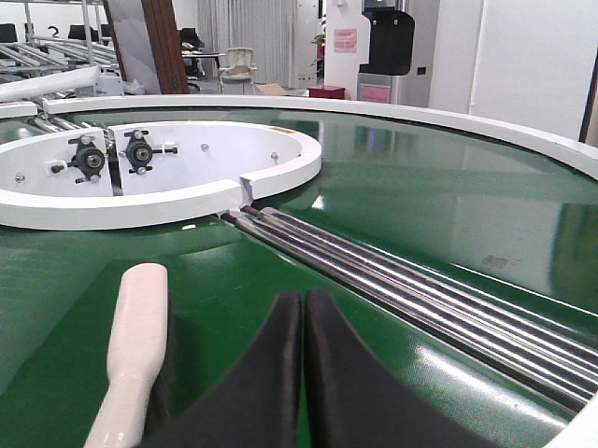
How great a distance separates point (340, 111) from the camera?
5.112ft

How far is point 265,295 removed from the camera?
464mm

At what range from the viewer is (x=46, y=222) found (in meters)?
0.597

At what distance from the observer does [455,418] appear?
31.8 cm

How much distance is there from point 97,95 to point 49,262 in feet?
5.287

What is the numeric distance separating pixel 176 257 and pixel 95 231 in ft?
0.446

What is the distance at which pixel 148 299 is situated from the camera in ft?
1.159

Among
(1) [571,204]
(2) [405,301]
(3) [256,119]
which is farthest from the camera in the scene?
(3) [256,119]

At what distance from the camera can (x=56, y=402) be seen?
32.9 centimetres

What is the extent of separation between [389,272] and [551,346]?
6.74 inches

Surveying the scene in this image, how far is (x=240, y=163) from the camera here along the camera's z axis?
112.2 cm

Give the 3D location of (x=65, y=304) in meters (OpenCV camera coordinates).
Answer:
(-0.226, 0.093, 0.447)

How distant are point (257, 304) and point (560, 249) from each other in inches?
14.92

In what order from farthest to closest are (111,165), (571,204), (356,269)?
(111,165)
(571,204)
(356,269)

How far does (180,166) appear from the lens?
114.5 cm

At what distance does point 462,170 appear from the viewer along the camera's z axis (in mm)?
901

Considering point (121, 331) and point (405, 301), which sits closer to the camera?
point (121, 331)

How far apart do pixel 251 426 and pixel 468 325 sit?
0.396 m

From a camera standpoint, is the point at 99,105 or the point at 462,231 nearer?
the point at 462,231

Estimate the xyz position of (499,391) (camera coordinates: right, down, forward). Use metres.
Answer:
(0.146, 0.135, 0.343)

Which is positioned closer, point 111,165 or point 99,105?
point 111,165

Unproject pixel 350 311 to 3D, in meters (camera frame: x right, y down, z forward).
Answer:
(0.048, 0.098, 0.438)

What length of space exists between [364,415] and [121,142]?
1.109 m
